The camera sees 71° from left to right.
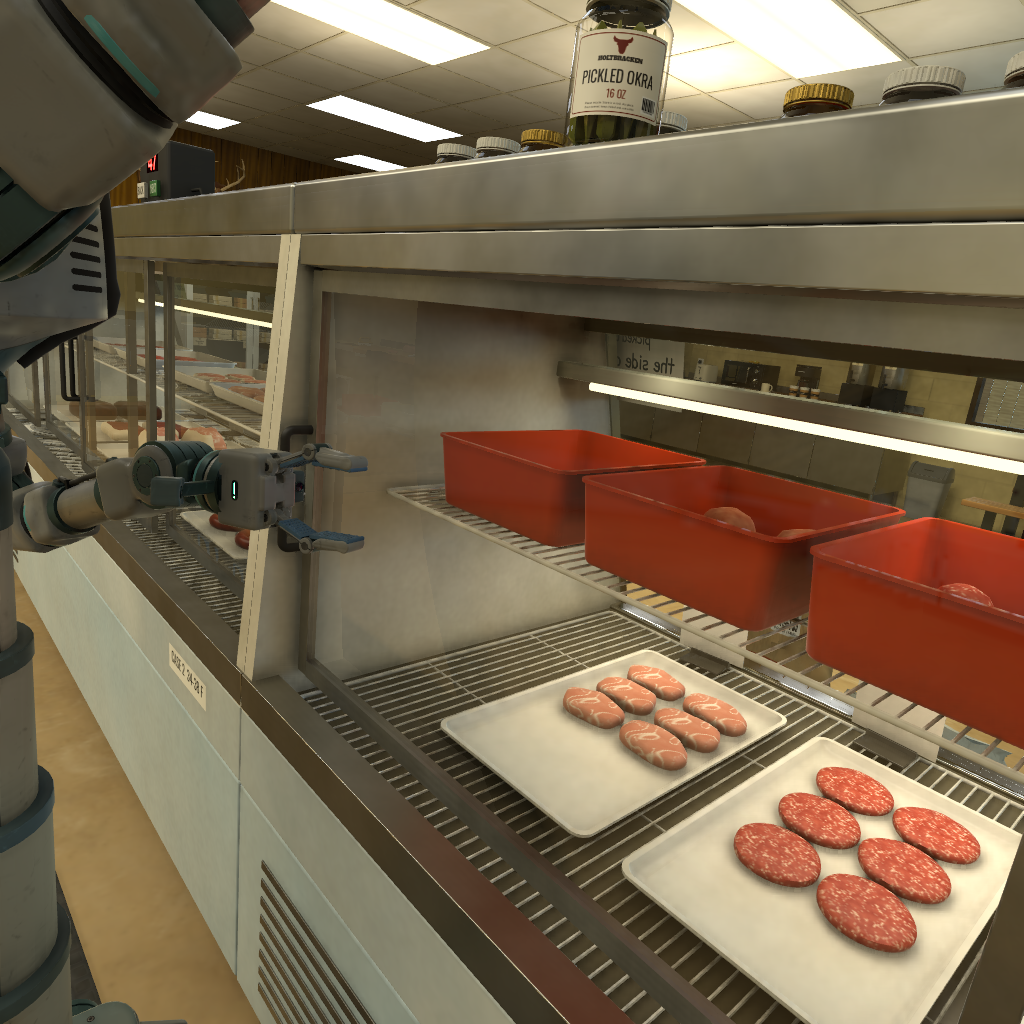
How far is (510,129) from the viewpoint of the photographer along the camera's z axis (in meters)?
5.918

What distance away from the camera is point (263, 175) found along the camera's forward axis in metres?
7.988

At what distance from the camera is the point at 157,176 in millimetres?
1556

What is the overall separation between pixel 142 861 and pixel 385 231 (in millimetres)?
1558

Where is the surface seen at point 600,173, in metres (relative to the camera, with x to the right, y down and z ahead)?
(0.074, -0.281, 0.599)

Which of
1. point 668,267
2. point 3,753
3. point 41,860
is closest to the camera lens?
point 668,267

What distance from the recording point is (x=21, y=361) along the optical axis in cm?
59.0

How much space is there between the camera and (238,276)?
128.3 cm

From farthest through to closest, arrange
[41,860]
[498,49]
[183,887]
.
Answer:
[498,49], [183,887], [41,860]

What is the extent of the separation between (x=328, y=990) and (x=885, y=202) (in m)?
1.134

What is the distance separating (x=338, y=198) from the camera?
912mm

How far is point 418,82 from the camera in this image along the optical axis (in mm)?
4976

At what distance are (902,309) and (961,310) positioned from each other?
0.034m

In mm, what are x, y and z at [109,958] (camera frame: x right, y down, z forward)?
(-788, 874, 1411)

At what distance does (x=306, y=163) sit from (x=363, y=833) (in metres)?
8.854

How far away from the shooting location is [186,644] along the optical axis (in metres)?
1.341

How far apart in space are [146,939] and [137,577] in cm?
73.4

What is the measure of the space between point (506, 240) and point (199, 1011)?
4.787 ft

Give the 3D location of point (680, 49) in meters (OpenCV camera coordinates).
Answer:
(0.910, -2.498, 3.892)

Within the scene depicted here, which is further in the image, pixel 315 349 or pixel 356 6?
pixel 356 6

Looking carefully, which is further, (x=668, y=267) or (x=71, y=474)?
(x=71, y=474)

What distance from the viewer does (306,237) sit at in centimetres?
98.4

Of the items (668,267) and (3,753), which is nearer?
(668,267)
